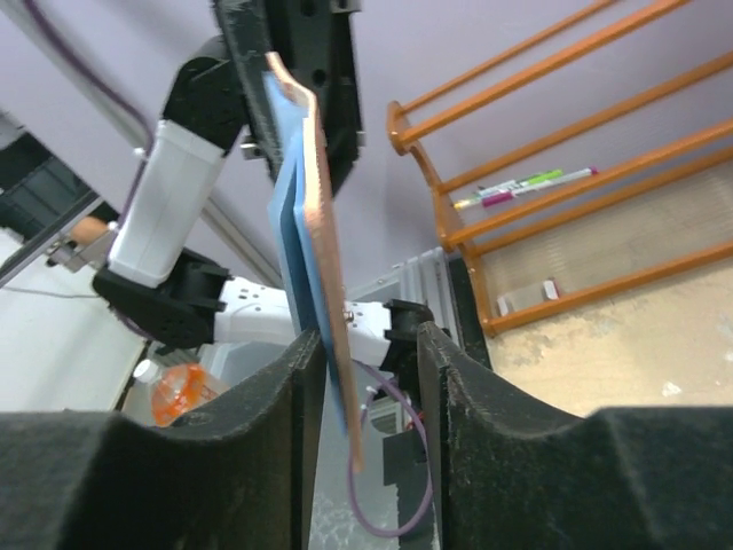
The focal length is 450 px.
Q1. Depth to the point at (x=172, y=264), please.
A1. Judging by eye, the point at (x=172, y=264) is 44.1 cm from the camera.

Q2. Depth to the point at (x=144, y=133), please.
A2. Judging by eye, the point at (x=144, y=133) is 65.1 cm from the camera.

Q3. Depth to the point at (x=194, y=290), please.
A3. Judging by eye, the point at (x=194, y=290) is 47.8 cm from the camera.

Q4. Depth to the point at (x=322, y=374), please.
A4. Judging by eye, the point at (x=322, y=374) is 12.8 cm from the camera.

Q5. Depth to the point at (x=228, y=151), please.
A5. Judging by eye, the point at (x=228, y=151) is 36.1 cm from the camera.

